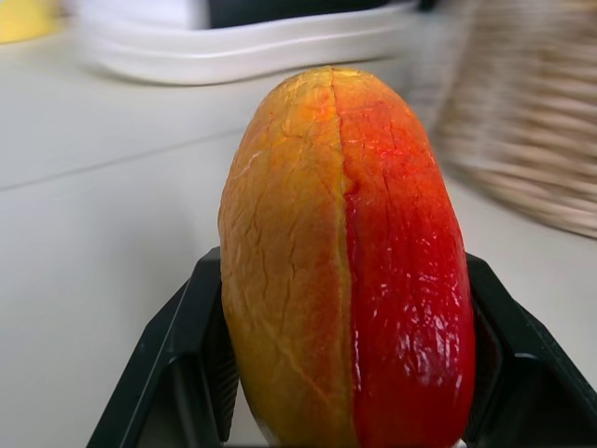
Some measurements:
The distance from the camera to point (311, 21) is 27.7 centimeters.
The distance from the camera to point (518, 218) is 19.1 centimeters.
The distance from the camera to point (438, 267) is 5.7 centimeters.
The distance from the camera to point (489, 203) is 19.8 centimeters.
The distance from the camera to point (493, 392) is 6.1 centimeters.
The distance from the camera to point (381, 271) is 5.5 centimeters.
